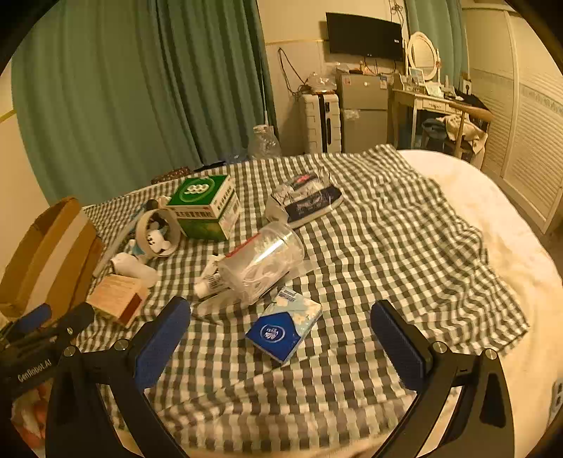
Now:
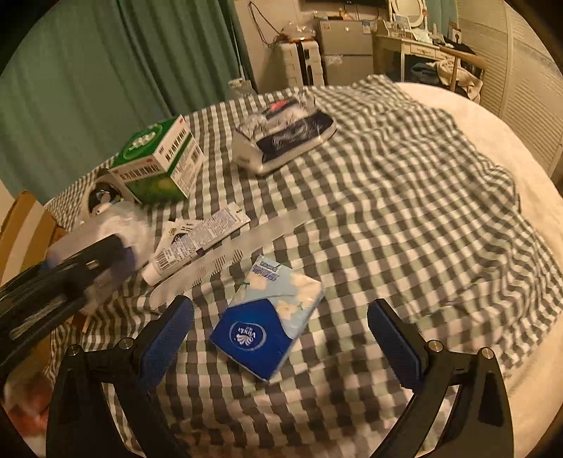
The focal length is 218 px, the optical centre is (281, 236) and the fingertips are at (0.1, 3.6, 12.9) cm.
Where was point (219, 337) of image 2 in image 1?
[253, 334]
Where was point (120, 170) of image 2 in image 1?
[176, 208]
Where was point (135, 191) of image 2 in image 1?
[184, 226]
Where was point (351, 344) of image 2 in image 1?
[337, 347]
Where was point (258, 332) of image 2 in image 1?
[280, 331]
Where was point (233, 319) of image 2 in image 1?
[264, 323]
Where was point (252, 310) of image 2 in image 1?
[276, 318]
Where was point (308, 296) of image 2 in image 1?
[312, 312]
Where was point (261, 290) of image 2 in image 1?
[284, 307]
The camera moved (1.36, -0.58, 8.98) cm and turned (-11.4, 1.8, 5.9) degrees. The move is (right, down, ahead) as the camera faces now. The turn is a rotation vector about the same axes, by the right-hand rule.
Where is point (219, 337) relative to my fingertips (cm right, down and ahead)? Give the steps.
Same point in image 1: (253, 334)
Lens distortion: noticeable, but triangulation still works here
Corrected for the turn = (253, 334) rotated by (11.4, -1.8, -5.9) degrees = (256, 288)
Shift in y = 288 - 337 = -49 px
Pixels from centre = 288 - 236 = 52 px
Depth = (focal length * move down - pixels from centre * move ahead) / shift = (218 * (-0.58) - 52 * 8.98) / (-49) = (-126.44 - 466.96) / (-49) = -593.4 / (-49) = 12.1 cm
Right of the camera ≈ -3.9 cm
Down from the camera ≈ 6.3 cm
From the fingertips = (right, down, depth) - fingertips = (-3.9, 6.3, 12.1) - (0.1, 3.6, 12.9) = (-4.0, 2.7, -0.8) cm
Between the fingers? no
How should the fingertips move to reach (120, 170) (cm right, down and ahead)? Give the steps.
Same point in image 1: (176, 208)
Lens distortion: too large to triangulate
Depth ≈ 19.3 cm
Right of the camera ≈ -18.8 cm
Down from the camera ≈ -7.6 cm
From the fingertips = (right, down, depth) - fingertips = (-18.8, -7.6, 19.3) - (0.1, 3.6, 12.9) = (-18.9, -11.2, 6.4) cm
Between the fingers? no
